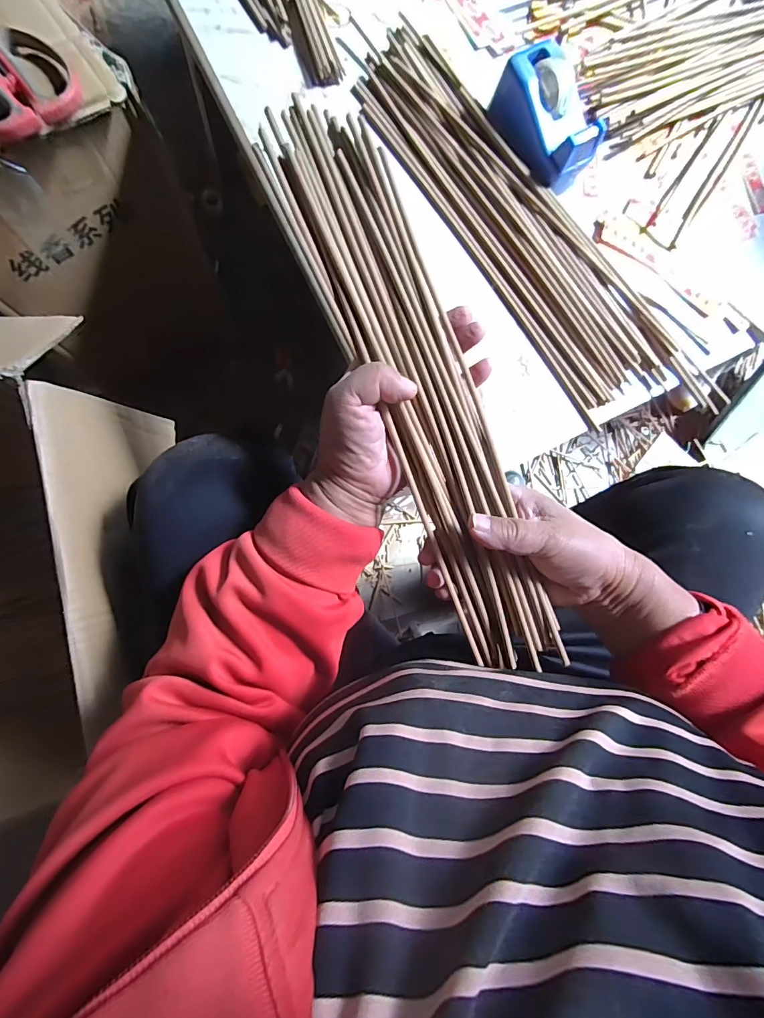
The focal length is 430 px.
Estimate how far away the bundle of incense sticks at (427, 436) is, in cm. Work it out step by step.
Endpoints: (294, 101), (539, 668)
Actual size ≈ 39.7 cm
Apparent size = √((539 − 294)² + (668 − 101)²) = 618 px
Distance from the camera = focal length × actual size ÷ apparent size = 430 × 39.7 ÷ 618 = 27.6 cm
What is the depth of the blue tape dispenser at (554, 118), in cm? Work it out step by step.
Endpoints: (507, 60), (589, 163)
Actual size ≈ 11.5 cm
Apparent size = √((589 − 507)² + (163 − 60)²) = 132 px
Distance from the camera = focal length × actual size ÷ apparent size = 430 × 11.5 ÷ 132 = 37.5 cm
